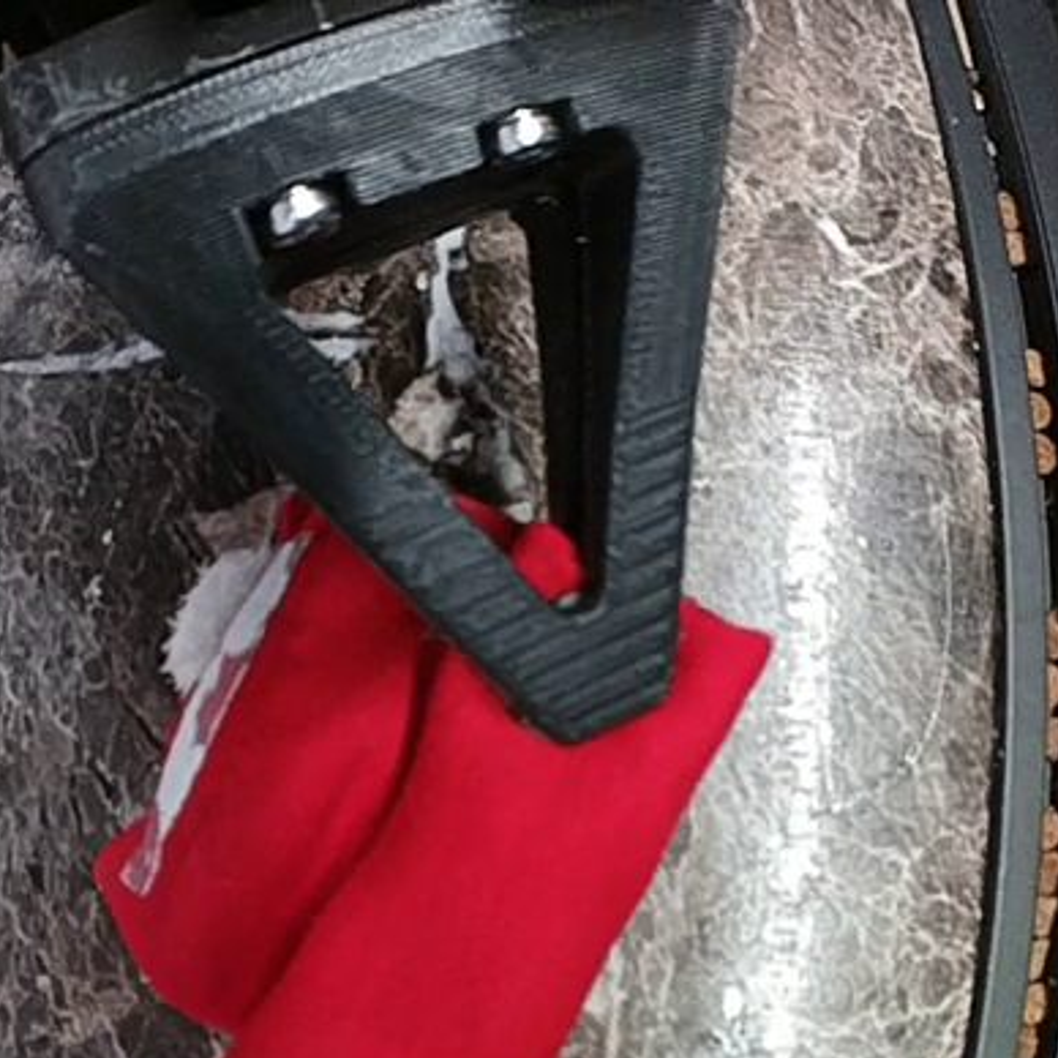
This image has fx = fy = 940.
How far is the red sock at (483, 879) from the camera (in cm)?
11.1
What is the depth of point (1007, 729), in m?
0.134
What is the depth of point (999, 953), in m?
0.129
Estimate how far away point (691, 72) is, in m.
0.073
